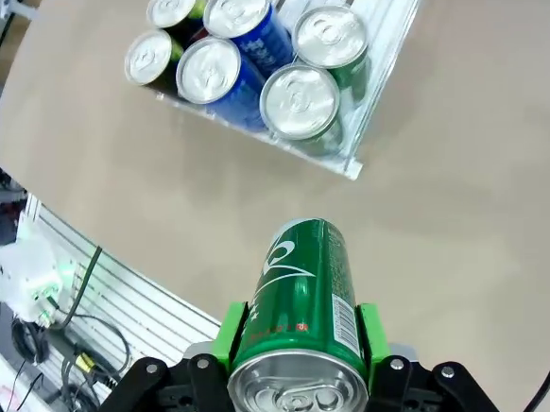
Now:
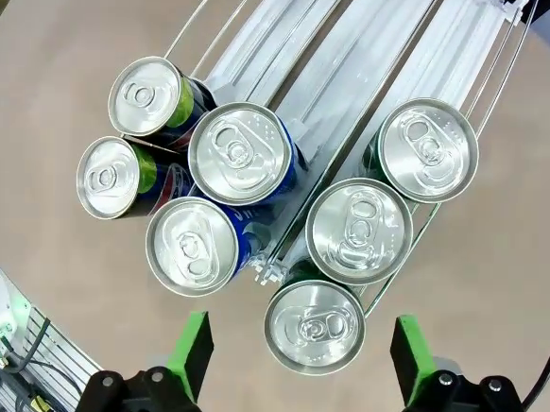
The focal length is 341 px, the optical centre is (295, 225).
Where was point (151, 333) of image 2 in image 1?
[185, 225]
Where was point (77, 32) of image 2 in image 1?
[109, 8]
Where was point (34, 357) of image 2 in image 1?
[78, 311]
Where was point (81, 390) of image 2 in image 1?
[125, 338]
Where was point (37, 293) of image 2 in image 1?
[83, 220]
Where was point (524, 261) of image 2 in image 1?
[506, 115]
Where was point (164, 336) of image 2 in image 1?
[197, 226]
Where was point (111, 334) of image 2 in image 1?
[150, 237]
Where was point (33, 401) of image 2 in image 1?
[78, 357]
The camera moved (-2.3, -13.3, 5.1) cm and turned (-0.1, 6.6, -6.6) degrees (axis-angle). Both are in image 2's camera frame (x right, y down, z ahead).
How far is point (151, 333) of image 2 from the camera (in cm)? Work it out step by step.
In image 1: (185, 225)
Lens distortion: too large to triangulate
Depth ≈ 32.9 cm
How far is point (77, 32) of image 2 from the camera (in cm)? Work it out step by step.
In image 1: (109, 8)
Lens distortion: too large to triangulate
Depth ≈ 31.1 cm
